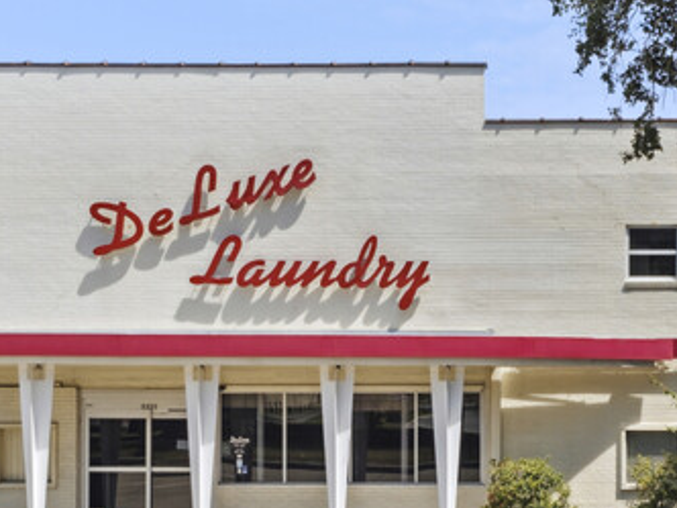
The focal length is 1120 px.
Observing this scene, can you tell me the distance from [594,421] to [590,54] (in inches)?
244

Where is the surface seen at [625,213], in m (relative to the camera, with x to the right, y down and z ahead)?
(4.58, -0.65, 17.64)

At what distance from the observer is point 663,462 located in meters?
16.4

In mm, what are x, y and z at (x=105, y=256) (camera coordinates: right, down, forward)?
(-3575, 73, 18062)

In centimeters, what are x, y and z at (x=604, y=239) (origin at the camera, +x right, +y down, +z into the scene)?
(425, -23, 1762)

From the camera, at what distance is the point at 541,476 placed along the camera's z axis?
16.4m

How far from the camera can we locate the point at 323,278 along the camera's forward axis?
17587 mm

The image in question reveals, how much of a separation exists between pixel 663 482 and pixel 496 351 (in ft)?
11.0

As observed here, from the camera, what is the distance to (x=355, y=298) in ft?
57.9

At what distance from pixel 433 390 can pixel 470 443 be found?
5.82ft

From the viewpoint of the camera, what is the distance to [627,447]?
1700 cm

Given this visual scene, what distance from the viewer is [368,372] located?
697 inches

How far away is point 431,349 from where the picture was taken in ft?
51.9

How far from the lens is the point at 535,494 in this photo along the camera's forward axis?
53.6ft

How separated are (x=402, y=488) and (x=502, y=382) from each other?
2.29 meters

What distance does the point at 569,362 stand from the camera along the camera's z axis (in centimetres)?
1617
